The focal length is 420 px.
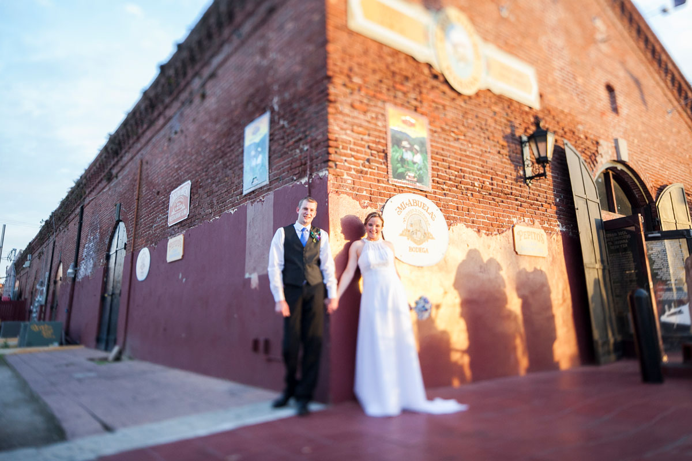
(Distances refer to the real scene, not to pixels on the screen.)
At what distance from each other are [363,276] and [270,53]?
327 cm

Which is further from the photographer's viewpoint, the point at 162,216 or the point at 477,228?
the point at 162,216

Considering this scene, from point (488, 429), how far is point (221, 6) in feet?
21.4

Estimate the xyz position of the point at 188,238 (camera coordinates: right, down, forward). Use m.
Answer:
(-2.48, 0.13, 6.60)

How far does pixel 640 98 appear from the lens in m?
9.22

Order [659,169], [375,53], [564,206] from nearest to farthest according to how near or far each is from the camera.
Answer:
[375,53]
[564,206]
[659,169]

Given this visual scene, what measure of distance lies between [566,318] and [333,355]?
13.2 feet

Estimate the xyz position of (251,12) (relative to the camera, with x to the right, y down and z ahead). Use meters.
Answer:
(-1.32, -3.04, 5.82)

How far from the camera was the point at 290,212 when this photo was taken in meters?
4.46

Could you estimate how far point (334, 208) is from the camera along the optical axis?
405 centimetres

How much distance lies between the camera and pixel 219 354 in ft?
17.6

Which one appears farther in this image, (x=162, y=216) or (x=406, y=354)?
(x=162, y=216)

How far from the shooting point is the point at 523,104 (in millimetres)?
6645

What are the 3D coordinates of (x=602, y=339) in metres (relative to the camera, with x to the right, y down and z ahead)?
(3.77, 1.61, 6.13)

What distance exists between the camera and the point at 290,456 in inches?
93.5

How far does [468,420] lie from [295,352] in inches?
56.9

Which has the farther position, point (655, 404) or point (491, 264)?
point (491, 264)

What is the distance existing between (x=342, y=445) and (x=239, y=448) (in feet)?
2.04

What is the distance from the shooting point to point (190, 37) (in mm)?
7203

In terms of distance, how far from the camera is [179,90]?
779cm

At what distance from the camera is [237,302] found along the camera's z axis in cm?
512

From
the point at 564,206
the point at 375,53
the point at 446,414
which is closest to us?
the point at 446,414

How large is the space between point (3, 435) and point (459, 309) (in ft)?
13.7
